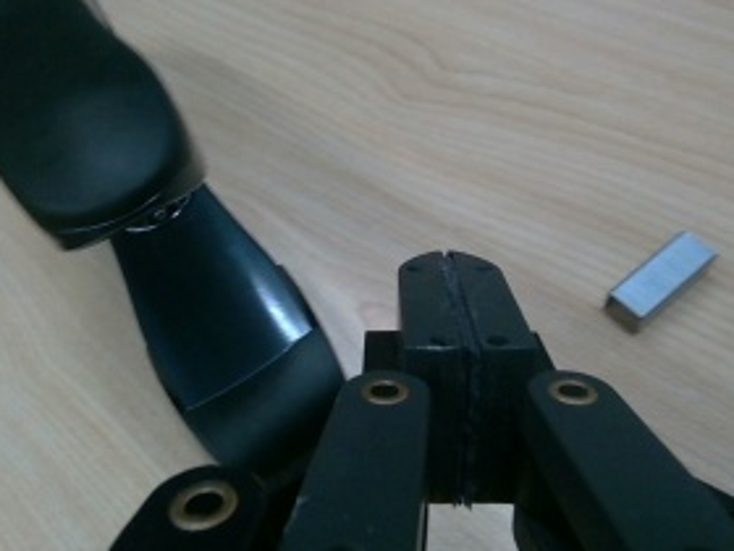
**Question:** please estimate depth for the spot at (730, 376)
No need to be exact.
**Answer:** 156 millimetres from the camera.

**Question:** please estimate depth for the spot at (61, 423)
No need to be exact.
**Answer:** 184 millimetres from the camera.

**Question:** please estimate depth for the spot at (536, 436)
No need to be exact.
**Answer:** 66 millimetres from the camera.

**Question:** please estimate depth for the spot at (580, 61)
No need to be exact.
**Answer:** 244 millimetres from the camera.

**Question:** please estimate depth for the spot at (680, 101)
No need to be exact.
**Answer:** 220 millimetres from the camera.

**Question:** please estimate depth for the spot at (276, 339)
No need to be exact.
**Answer:** 169 millimetres from the camera.

